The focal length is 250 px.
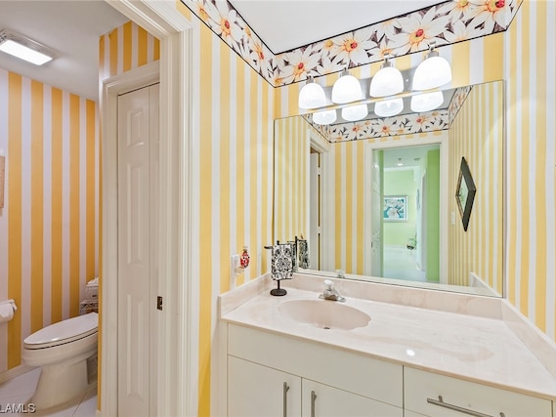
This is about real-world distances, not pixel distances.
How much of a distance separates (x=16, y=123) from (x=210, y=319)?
238cm

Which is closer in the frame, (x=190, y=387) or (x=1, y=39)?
(x=190, y=387)

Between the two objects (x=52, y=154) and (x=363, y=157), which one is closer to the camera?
(x=363, y=157)

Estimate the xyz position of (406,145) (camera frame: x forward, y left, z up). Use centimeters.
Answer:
(147, -77, 38)

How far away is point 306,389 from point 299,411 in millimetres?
100

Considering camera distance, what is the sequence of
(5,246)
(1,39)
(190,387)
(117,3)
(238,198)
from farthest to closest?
(5,246)
(1,39)
(238,198)
(190,387)
(117,3)

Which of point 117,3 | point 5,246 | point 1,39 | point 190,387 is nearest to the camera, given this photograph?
point 117,3

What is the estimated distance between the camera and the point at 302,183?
1.76 meters

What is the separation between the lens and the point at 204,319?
115cm

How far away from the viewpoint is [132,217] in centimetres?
146

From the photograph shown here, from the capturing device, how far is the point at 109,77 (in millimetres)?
1470

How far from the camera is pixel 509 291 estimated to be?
43.2 inches

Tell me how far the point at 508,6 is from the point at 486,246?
3.74ft

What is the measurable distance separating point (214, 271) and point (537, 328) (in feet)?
4.16

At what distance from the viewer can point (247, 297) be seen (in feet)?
4.69

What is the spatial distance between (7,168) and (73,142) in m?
0.56

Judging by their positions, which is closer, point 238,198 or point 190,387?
point 190,387

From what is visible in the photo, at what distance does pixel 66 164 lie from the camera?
2.42 m

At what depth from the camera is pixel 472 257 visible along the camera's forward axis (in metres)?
1.30

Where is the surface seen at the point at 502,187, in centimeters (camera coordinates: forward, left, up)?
(115, -105, 10)

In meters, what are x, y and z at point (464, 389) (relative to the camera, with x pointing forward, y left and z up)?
(0.77, -0.59, -0.57)

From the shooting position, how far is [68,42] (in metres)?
1.67

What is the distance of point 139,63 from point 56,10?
1.82 feet
